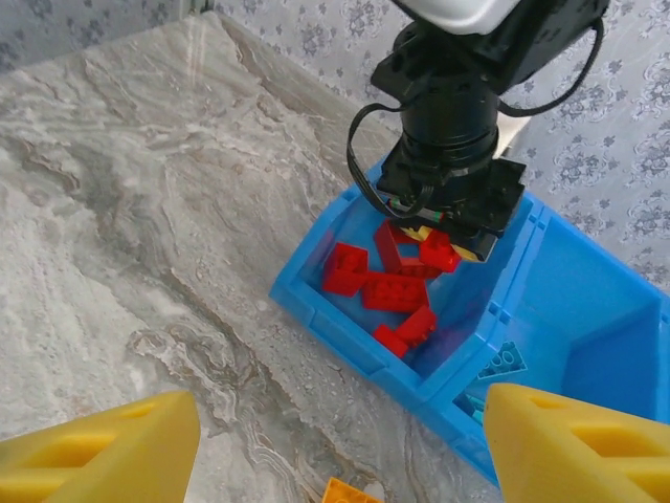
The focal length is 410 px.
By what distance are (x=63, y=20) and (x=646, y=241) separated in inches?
31.08

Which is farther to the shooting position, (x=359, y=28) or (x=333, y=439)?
(x=359, y=28)

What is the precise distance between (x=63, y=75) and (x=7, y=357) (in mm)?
316

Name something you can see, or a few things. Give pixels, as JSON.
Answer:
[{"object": "orange brick", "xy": [351, 493]}]

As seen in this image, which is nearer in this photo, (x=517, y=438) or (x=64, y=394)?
(x=517, y=438)

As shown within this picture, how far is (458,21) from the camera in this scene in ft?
0.428

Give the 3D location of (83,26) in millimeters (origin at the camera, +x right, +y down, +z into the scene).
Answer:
(-325, -289, 519)

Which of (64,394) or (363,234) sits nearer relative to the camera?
(64,394)

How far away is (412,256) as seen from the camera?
1.440 feet

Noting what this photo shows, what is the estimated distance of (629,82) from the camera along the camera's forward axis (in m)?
0.447

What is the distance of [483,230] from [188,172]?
0.995ft

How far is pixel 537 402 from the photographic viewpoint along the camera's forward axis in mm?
80

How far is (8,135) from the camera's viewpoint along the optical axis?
14.83 inches

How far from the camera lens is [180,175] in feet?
1.379

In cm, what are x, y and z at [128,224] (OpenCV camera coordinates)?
(-18.9, -2.5, 36.9)

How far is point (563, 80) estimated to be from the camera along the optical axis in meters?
0.475

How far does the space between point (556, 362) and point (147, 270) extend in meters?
0.432

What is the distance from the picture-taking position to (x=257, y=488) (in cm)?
28.9
